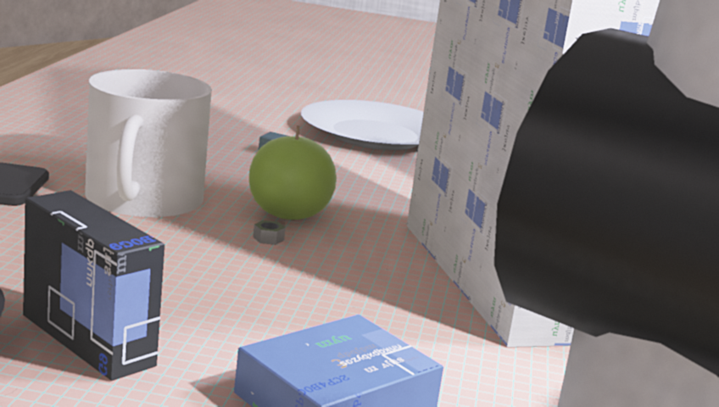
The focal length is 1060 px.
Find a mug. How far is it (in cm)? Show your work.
Location: (147, 142)
Endpoints: (87, 141), (207, 145)
Apparent size = √((207 − 87)² + (145 − 141)²) = 120 px
Actual size ≈ 8.5 cm
Depth = focal length × actual size / apparent size = 1060 × 8.5 / 120 = 75.1 cm
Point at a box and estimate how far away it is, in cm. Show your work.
Location: (92, 282)
Endpoints: (92, 365), (95, 204)
Apparent size = √((95 − 92)² + (365 − 204)²) = 161 px
Actual size ≈ 8.6 cm
Depth = focal length × actual size / apparent size = 1060 × 8.6 / 161 = 56.6 cm
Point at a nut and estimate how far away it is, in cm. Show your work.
Location: (269, 232)
Endpoints: (253, 230), (284, 234)
Apparent size = √((284 − 253)² + (234 − 230)²) = 31 px
Actual size ≈ 2.2 cm
Depth = focal length × actual size / apparent size = 1060 × 2.2 / 31 = 75.2 cm
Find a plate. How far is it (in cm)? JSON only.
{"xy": [367, 123], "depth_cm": 106.4}
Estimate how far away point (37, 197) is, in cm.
58.0
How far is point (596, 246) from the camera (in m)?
0.316
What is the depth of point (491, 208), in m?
0.665
